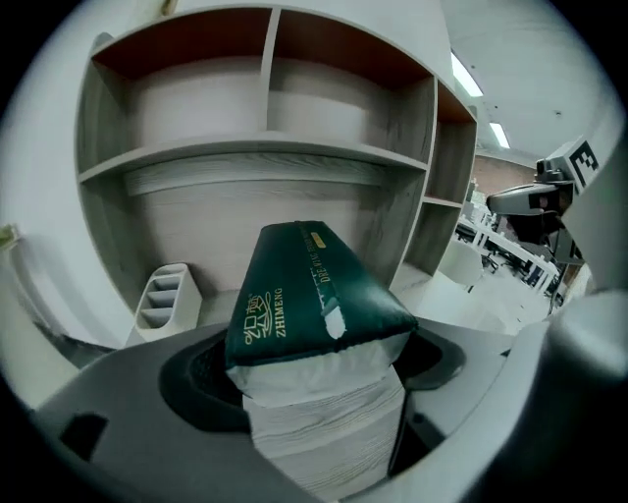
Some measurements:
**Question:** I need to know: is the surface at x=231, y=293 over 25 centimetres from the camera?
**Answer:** Yes.

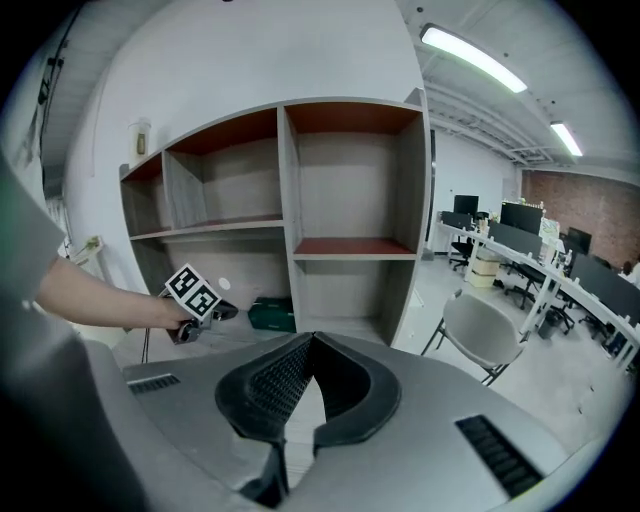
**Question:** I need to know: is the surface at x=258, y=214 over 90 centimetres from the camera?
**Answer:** No.

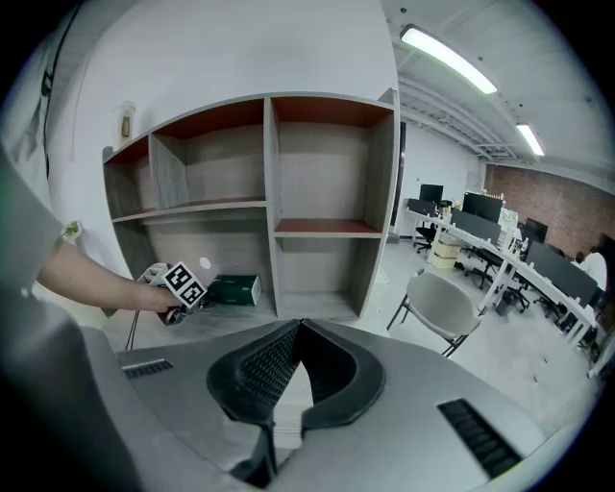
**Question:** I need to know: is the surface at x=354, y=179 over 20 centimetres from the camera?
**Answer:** Yes.

